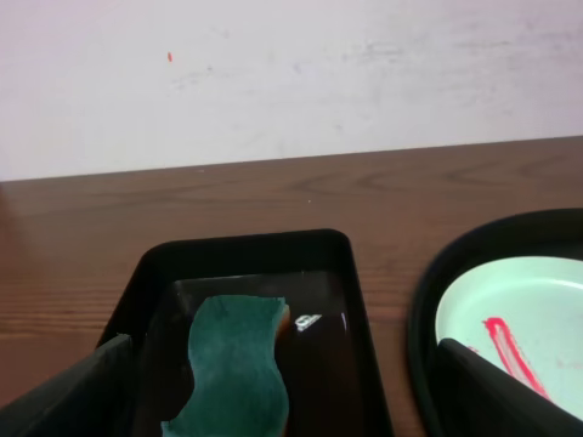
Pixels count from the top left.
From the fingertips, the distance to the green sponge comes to 6.3 in.
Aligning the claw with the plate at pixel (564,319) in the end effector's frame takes 8.1 in to the right and 4.8 in down.
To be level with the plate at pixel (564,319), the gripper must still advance 6.1 in.
